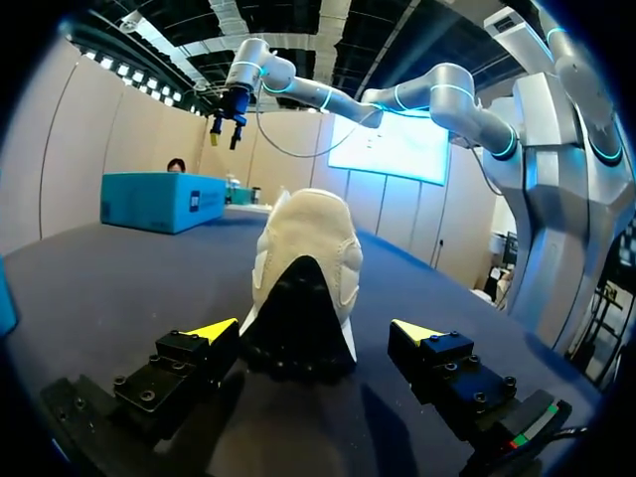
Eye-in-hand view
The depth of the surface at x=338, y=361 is 0.126 meters.
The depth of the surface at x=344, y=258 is 0.121 meters.
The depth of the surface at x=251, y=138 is 2.308 meters.
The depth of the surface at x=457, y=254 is 2.202 meters.
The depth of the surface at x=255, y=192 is 1.884 meters.
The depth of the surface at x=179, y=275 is 0.231 meters.
